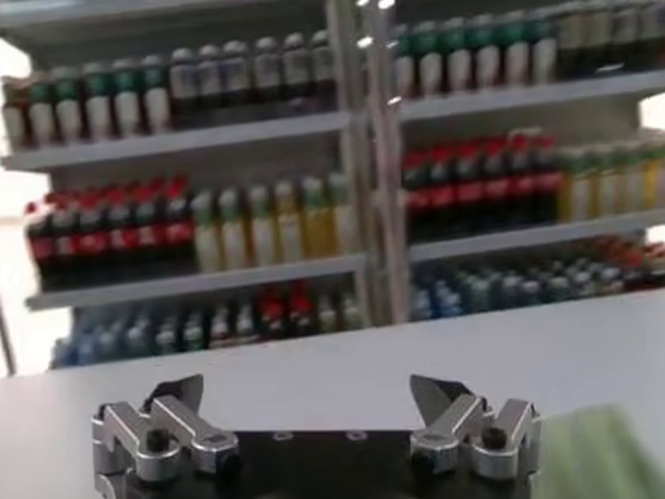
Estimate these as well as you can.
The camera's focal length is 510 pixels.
Compute the depth of the shirt located at (608,470) in camera coordinates. Report lengths in m. Tell me briefly.
The depth is 0.33 m.
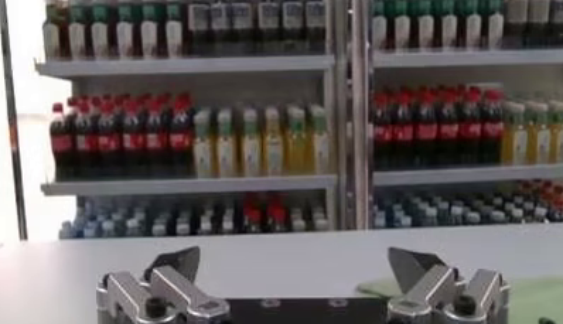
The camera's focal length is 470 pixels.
Compute the depth of the green cloth located at (550,316) in camera coordinates. Report lengths in m. Tell me briefly.
The depth is 0.40 m.
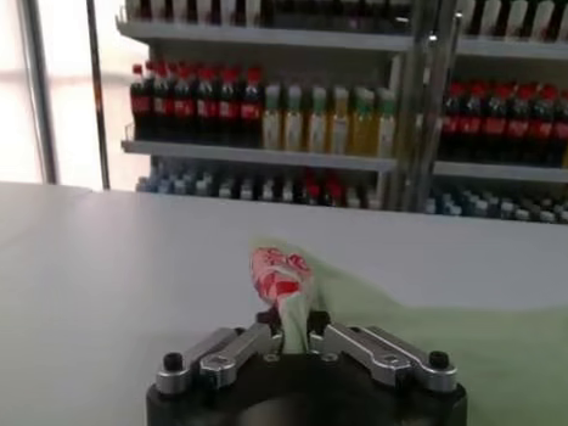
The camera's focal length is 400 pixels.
Compute the depth of the shelves located at (388,123) in camera coordinates. Report lengths in m. Tell me briefly.
The depth is 1.24 m.
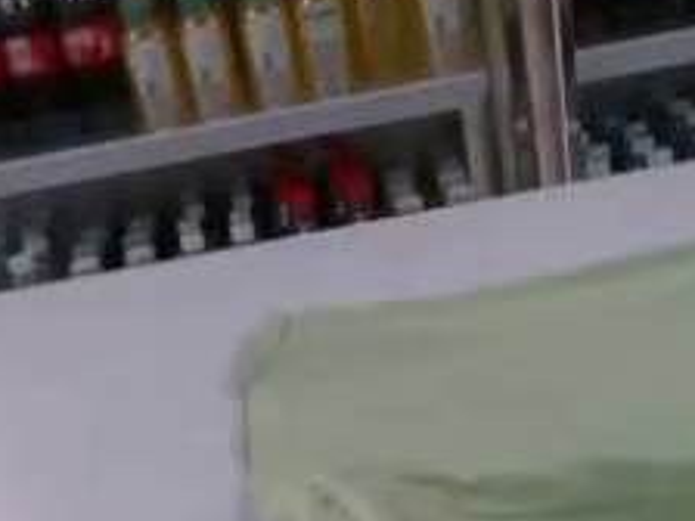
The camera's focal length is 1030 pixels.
Compute the depth of the surface at (20,63) in camera coordinates. Report lengths in m. Tell me briefly.
The depth is 1.24 m.
